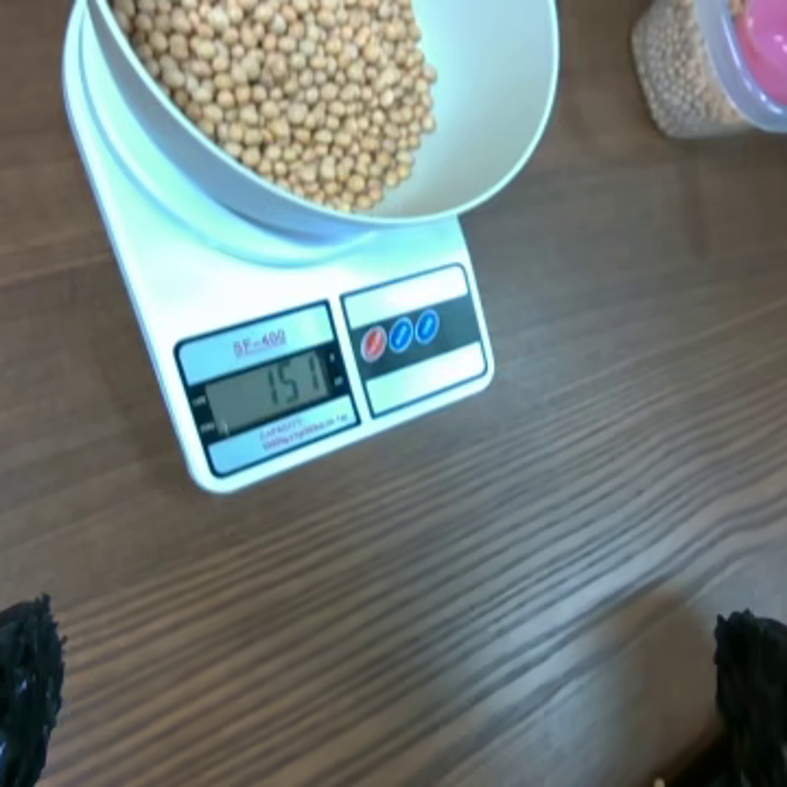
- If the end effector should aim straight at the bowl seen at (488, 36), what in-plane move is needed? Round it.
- 1 in right, 3 in up
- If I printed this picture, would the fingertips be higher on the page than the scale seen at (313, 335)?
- no
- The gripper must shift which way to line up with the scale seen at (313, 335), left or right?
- left
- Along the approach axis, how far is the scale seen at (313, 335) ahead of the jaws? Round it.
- about 8 in
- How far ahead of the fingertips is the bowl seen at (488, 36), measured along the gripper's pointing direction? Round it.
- about 10 in
